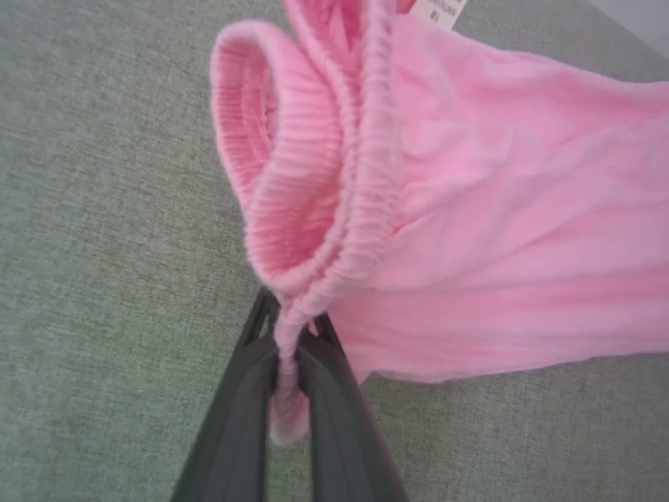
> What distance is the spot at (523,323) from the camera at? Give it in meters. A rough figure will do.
0.15 m
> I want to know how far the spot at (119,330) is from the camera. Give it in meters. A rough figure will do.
0.11 m
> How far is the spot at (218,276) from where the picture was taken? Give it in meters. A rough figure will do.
0.12 m
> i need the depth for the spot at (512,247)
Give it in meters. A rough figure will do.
0.15 m
